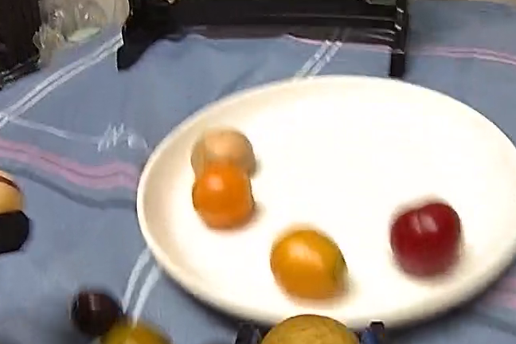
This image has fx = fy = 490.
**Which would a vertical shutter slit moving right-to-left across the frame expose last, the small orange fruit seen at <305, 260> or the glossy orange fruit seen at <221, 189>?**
the glossy orange fruit

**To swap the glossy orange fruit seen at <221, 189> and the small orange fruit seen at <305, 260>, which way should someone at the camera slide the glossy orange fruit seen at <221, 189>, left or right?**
right

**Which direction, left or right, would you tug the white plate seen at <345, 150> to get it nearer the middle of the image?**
left

